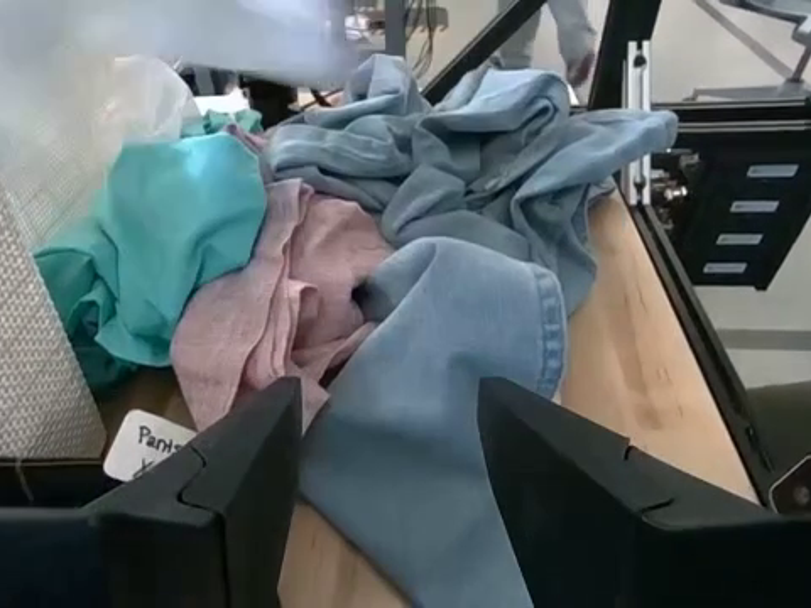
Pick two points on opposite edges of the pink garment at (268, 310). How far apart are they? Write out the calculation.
Physical size: about 8.9 cm
Edges: (219, 279), (345, 359)
Apparent size = sqrt((345 - 219)^2 + (359 - 279)^2) = 149 px
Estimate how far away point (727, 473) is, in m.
0.311
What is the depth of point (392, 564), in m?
0.276
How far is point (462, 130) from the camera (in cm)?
39.2
